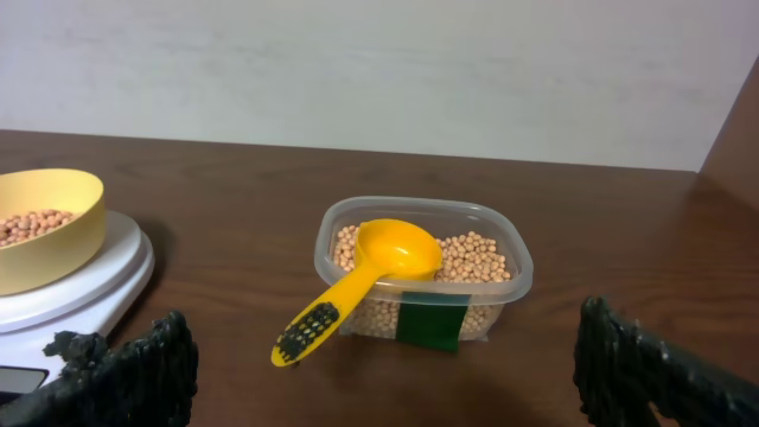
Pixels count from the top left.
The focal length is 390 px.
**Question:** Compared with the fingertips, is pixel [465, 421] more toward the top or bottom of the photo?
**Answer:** Bottom

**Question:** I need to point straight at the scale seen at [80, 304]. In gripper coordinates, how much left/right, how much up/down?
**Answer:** Left: 211 mm, down: 101 mm

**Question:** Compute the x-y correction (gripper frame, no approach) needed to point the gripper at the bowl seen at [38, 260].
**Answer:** Left: 225 mm, down: 63 mm

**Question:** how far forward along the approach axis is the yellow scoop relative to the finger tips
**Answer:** 179 mm

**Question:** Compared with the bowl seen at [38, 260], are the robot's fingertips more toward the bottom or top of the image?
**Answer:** Bottom

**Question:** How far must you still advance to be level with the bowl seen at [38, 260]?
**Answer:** 143 mm

